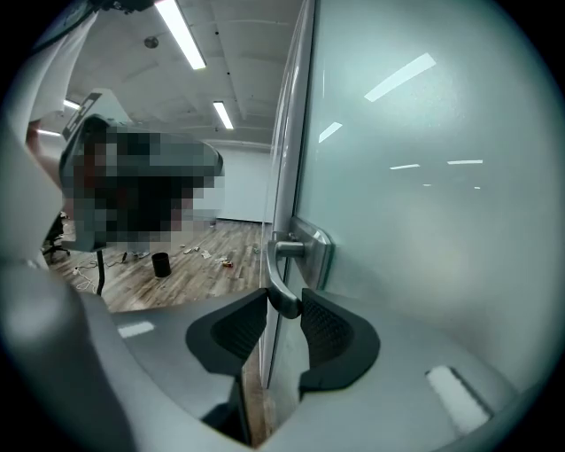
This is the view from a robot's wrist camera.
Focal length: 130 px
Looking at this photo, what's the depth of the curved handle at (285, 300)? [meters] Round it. ~0.10 m.
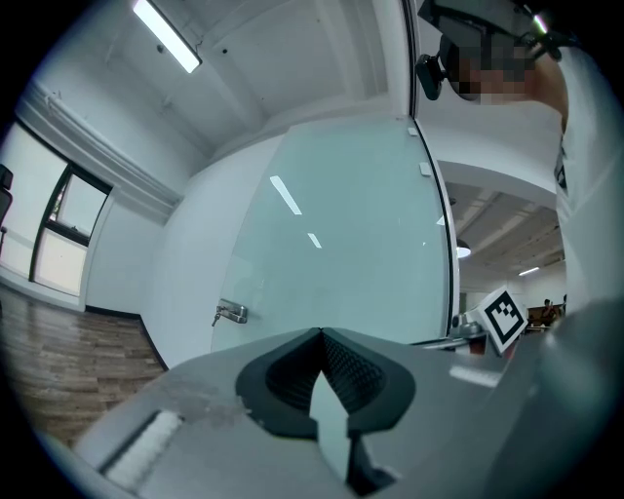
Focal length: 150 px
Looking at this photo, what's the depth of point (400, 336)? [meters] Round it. ~0.37 m.
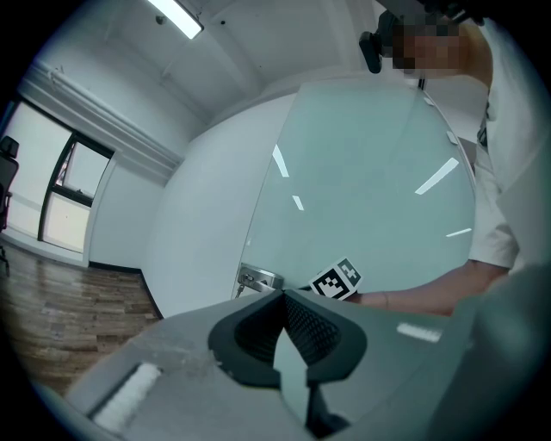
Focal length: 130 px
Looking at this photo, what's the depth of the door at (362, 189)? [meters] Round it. ~0.37 m.
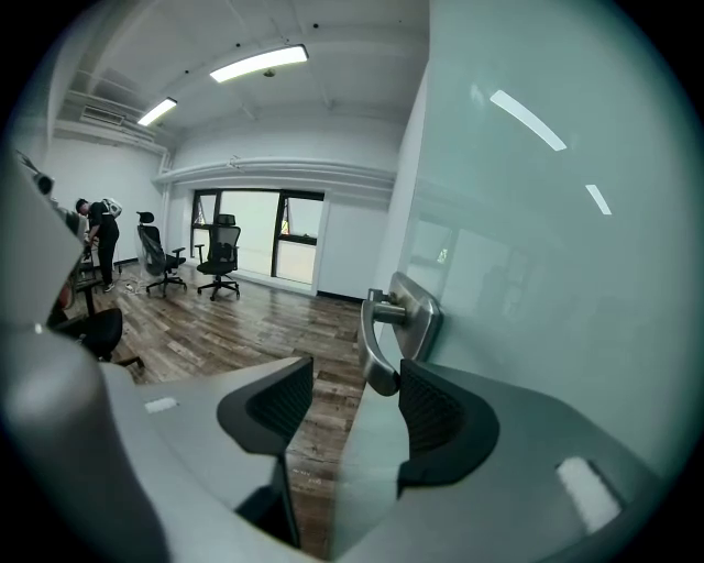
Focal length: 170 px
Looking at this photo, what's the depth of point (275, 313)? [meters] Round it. ~1.95 m.
